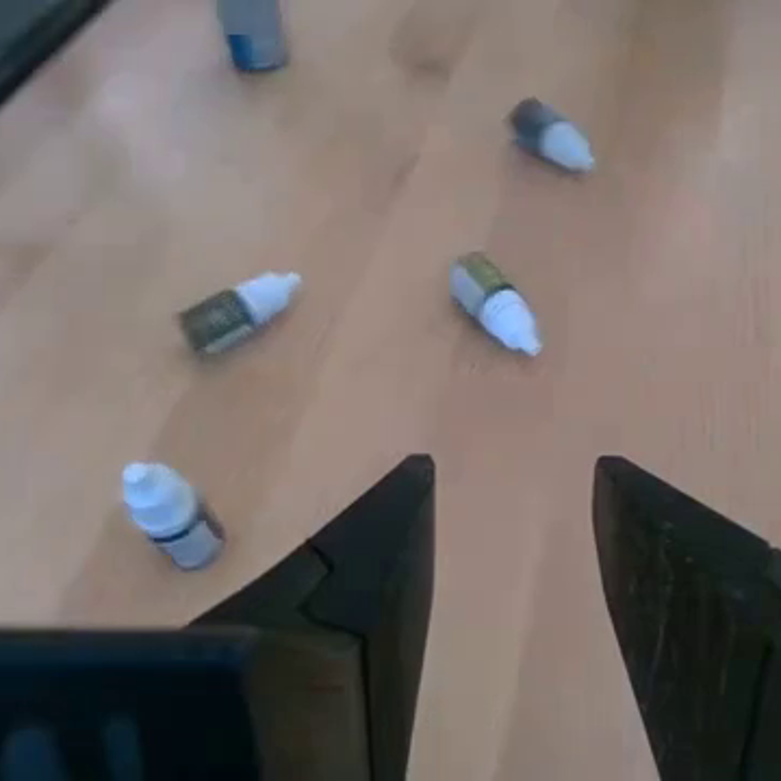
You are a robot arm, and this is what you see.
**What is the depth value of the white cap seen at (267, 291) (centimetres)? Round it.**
Along the camera's viewing axis, the white cap seen at (267, 291) is 27 cm out.

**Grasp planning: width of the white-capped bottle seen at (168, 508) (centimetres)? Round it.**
The white-capped bottle seen at (168, 508) has a width of 2 cm.

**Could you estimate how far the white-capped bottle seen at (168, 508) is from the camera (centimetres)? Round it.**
Along the camera's viewing axis, the white-capped bottle seen at (168, 508) is 19 cm out.

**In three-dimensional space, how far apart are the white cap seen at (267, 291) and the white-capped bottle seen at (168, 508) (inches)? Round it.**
Between the white cap seen at (267, 291) and the white-capped bottle seen at (168, 508), the distance is 4 in.

